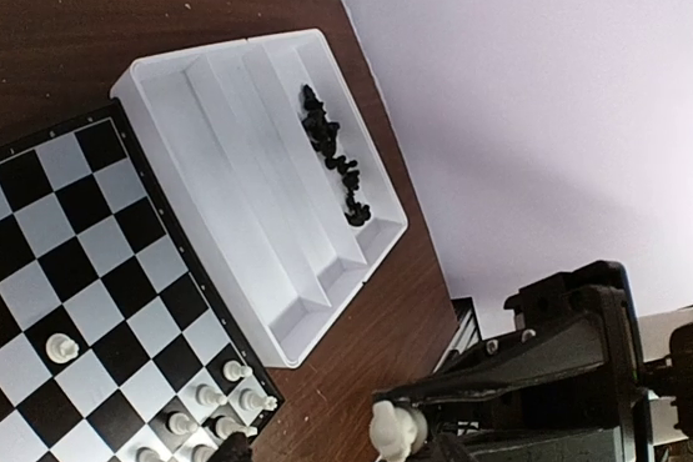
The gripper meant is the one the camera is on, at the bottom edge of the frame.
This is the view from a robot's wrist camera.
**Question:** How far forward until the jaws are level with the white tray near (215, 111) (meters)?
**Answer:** about 0.297 meters

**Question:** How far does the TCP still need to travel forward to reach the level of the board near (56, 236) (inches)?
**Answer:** about 5.4 inches

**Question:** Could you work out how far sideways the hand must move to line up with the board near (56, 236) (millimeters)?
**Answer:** left 178 millimeters

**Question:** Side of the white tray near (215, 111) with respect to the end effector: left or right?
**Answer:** left

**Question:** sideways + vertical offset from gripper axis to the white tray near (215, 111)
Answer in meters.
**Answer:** left 0.112 meters, then up 0.043 meters

